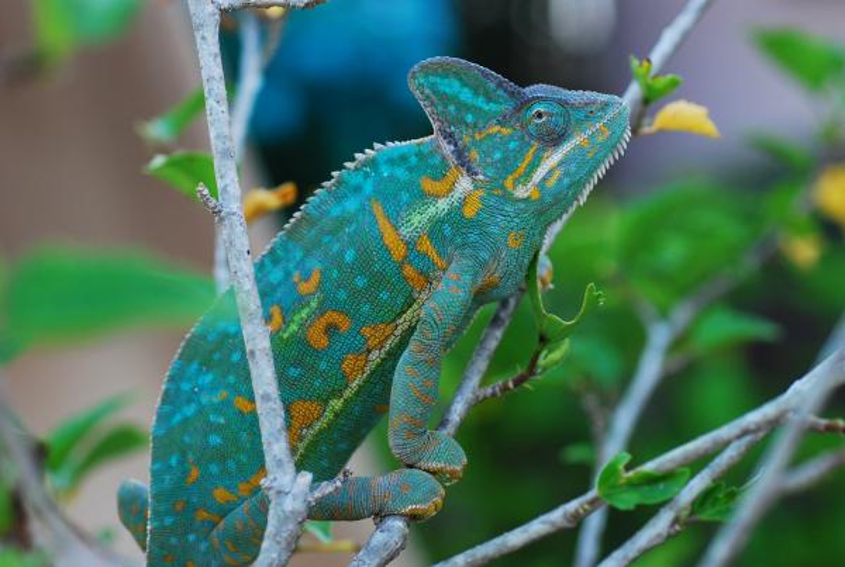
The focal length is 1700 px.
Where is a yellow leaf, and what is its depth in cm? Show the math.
Location: (683, 120)
Edge pixels: (655, 117), (714, 124)
Span in the image = sqrt((714 - 655)^2 + (124 - 117)^2) = 59 px
Physical span ≈ 1.9 cm
Distance from the camera = focal length * physical span / span in the image = 1700 * 1.9 / 59 = 54.7 cm
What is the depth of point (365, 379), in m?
0.558
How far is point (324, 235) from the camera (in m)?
0.552
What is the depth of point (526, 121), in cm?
55.3
